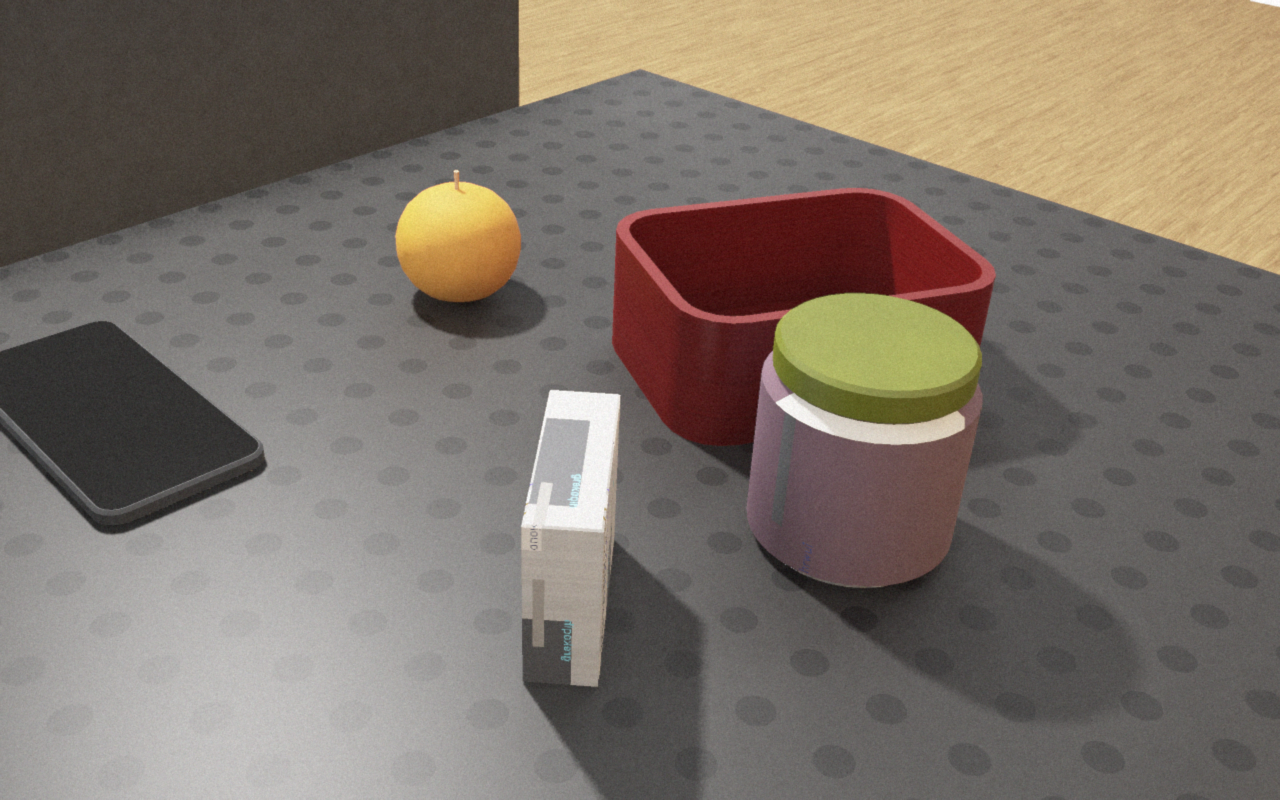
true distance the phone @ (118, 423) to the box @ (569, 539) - 26.3 centimetres
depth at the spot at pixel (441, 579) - 50.3 centimetres
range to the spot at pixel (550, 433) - 46.5 centimetres
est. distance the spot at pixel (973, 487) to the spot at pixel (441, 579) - 24.3 centimetres
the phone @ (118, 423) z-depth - 57.1 centimetres
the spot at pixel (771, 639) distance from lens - 48.3 centimetres
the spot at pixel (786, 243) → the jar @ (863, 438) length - 24.6 centimetres
